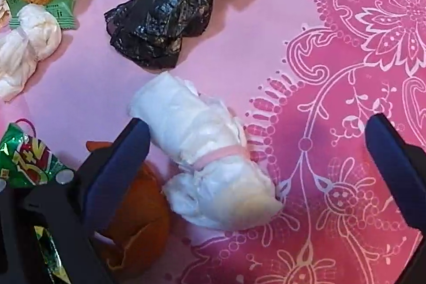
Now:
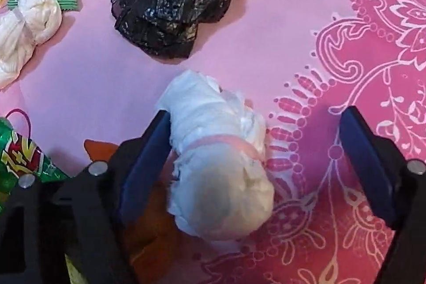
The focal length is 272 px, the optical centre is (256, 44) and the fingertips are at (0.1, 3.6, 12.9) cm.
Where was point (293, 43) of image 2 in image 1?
[265, 52]
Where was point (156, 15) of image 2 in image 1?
[146, 31]
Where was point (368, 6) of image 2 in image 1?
[334, 16]
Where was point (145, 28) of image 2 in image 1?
[136, 43]
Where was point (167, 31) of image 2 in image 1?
[156, 44]
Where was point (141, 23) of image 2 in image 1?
[133, 38]
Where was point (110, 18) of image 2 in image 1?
[106, 35]
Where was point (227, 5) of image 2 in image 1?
[207, 20]
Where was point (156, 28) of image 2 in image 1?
[146, 42]
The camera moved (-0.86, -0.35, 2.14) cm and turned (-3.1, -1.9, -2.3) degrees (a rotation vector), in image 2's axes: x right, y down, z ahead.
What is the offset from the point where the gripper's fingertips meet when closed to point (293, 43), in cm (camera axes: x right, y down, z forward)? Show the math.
Match in image 1: (265, 52)
Lens distortion: small
Without the rotation = (265, 52) rotated by (3.1, 1.9, 2.3) degrees = (274, 38)
Shift in x = 274 − 293 = -19 px
Pixels from centre = 274 − 256 = 18 px
Depth = (focal length × move right − pixels from centre × move ahead) ÷ shift = (272 × (-0.86) − 18 × 2.14) ÷ (-19) = (-233.92 − 38.52) ÷ (-19) = -272.44 ÷ (-19) = 14.3 cm
Right of the camera = (x − centre x) × depth ÷ focal length = (293 − 256) × 14.3 ÷ 272 = 1.9 cm
Down from the camera = (y − centre y) × depth ÷ focal length = (43 − 44) × 14.3 ÷ 272 = -0.1 cm
From the fingertips = (right, down, depth) − fingertips = (1.9, -0.1, 14.3) − (0.1, 3.6, 12.9) = (1.8, -3.7, 1.4) cm
Between the fingers? no
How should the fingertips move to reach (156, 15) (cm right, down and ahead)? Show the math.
Match in image 1: (146, 31)
Lens distortion: small
Without the rotation = (146, 31) rotated by (3.1, 1.9, 2.3) degrees = (157, 12)
Shift in y = 12 − 15 = -3 px, too small to triangulate
Estimated depth ≈ 13.5 cm
Right of the camera ≈ -5.2 cm
Down from the camera ≈ -1.5 cm
From the fingertips = (right, down, depth) − fingertips = (-5.2, -1.5, 13.5) − (0.1, 3.6, 12.9) = (-5.3, -5.1, 0.6) cm
Between the fingers? no
